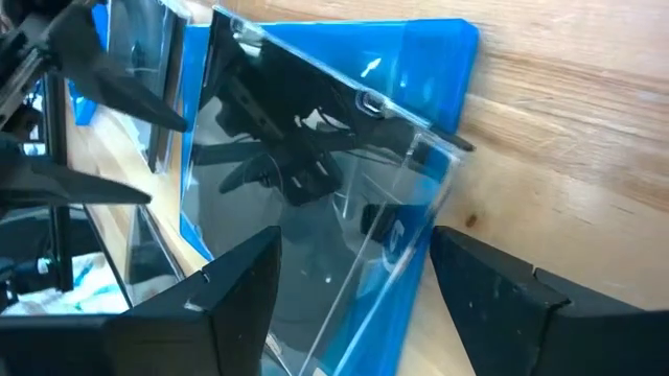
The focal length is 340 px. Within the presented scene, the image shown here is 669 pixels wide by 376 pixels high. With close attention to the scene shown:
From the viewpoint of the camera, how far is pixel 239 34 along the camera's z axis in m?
0.152

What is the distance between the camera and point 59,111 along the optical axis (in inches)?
21.17

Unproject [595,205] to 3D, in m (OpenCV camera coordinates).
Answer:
(0.064, 0.004, 0.082)

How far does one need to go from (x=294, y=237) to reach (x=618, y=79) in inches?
4.53

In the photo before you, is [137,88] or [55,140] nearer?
[137,88]

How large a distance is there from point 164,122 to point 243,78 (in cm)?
7.7

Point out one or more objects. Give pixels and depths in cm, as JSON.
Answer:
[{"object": "grey case", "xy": [303, 209], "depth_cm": 13.9}, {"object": "blue case", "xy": [439, 63], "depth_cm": 10.1}]

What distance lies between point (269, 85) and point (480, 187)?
94mm

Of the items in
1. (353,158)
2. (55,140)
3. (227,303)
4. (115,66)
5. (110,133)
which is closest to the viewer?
(227,303)

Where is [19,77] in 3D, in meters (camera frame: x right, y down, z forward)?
(-0.163, -0.058, 0.176)

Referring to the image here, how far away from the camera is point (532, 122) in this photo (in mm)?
90

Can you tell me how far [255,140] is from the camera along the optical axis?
15.4 centimetres

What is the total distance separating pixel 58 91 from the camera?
1.735 feet

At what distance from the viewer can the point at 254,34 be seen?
0.147 meters

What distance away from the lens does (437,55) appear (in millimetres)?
101

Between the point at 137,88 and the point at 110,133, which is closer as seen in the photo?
the point at 137,88

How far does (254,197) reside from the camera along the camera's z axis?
159 millimetres

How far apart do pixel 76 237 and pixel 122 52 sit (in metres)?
0.521
